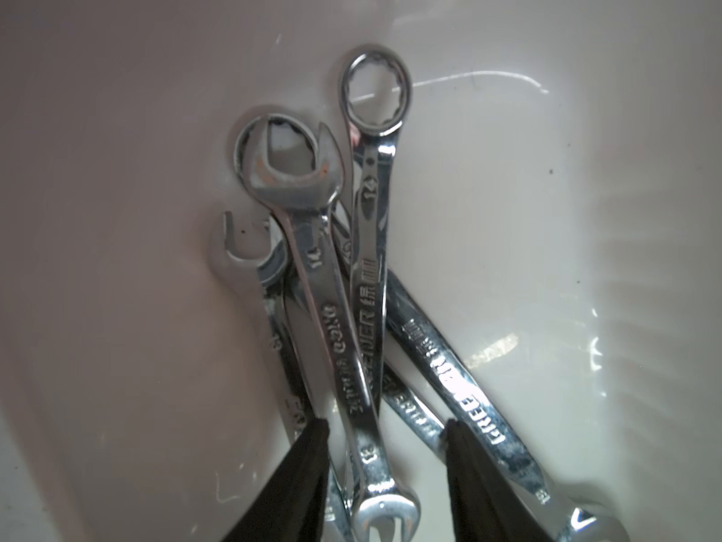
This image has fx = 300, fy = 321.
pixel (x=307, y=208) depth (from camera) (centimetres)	10.1
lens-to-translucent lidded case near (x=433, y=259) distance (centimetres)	not found
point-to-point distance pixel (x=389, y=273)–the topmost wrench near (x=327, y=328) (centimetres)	2.9
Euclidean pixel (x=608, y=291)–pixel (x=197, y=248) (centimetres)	15.6
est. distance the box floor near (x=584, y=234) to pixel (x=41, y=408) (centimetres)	21.2
